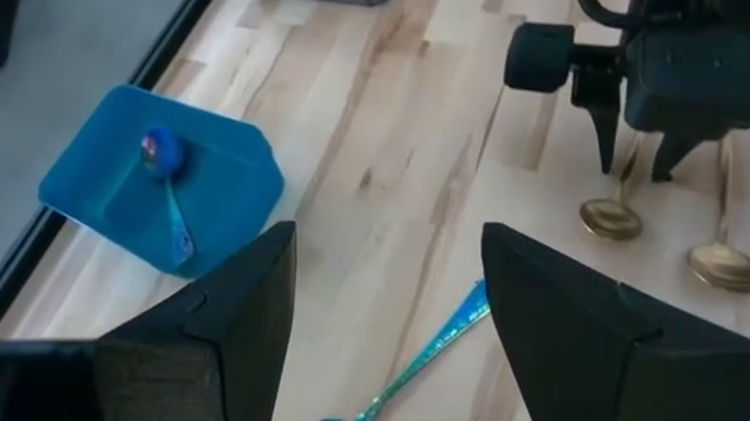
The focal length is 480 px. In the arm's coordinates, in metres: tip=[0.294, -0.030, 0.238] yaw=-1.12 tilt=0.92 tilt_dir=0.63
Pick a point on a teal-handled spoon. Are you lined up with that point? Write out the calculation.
Teal-handled spoon: at (472, 310)
Where the gripper would land if it went straight down: (448, 380)
Offset right in the image ≈ 0.021 m
Offset up in the image ≈ 0.043 m
Image right, in the arm's axes = (cos(yaw), sin(yaw)) = (cos(-1.12), sin(-1.12)) = (0.436, -0.900)
Image up, in the arm's axes = (-sin(yaw), cos(yaw)) = (0.900, 0.436)
Move = offset right · image right + offset up · image up = 0.021 · (0.436, -0.900) + 0.043 · (0.900, 0.436) = (0.048, 0.000) m
Target = tip + move = (0.294, -0.030) + (0.048, 0.000) = (0.342, -0.030) m
Distance to move = √(0.048² + 0.000²) = 0.048 m
Lined up (within 0.02 m)? 0.048 ≥ 0.02, so no
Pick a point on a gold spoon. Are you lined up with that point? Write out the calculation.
Gold spoon: at (723, 267)
Where the gripper would land if it went straight down: (448, 380)
Offset right in the image ≈ 0.172 m
Offset up in the image ≈ 0.054 m
Image right, in the arm's axes = (cos(yaw), sin(yaw)) = (cos(-1.12), sin(-1.12)) = (0.436, -0.900)
Image up, in the arm's axes = (-sin(yaw), cos(yaw)) = (0.900, 0.436)
Move = offset right · image right + offset up · image up = 0.172 · (0.436, -0.900) + 0.054 · (0.900, 0.436) = (0.124, -0.131) m
Target = tip + move = (0.294, -0.030) + (0.124, -0.131) = (0.418, -0.161) m
Distance to move = √(0.124² + (-0.131)²) = 0.180 m
Lined up (within 0.02 m)? 0.180 ≥ 0.02, so no
